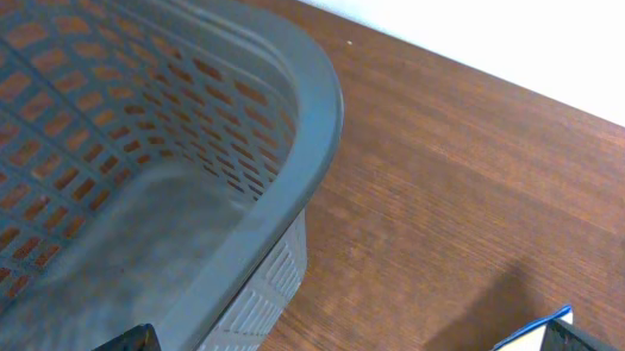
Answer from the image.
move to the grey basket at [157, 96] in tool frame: left: 174 mm, up: 10 mm and forward: 277 mm
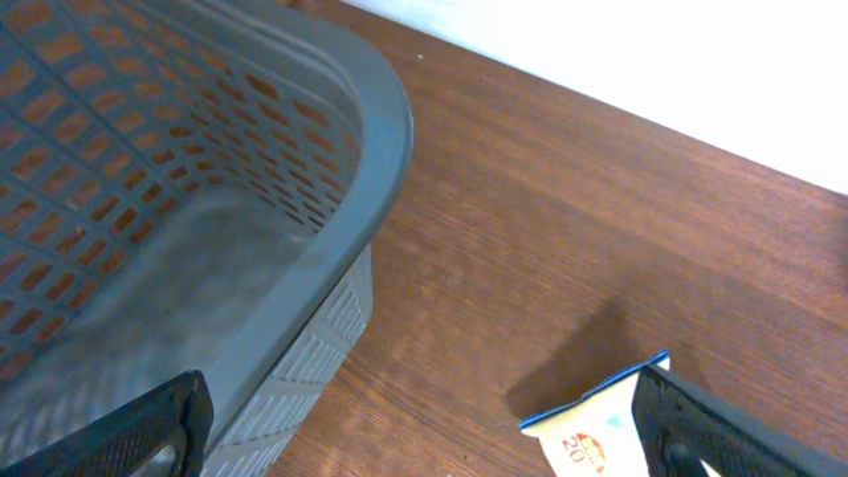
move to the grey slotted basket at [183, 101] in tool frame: left: 193 mm, up: 22 mm and forward: 281 mm
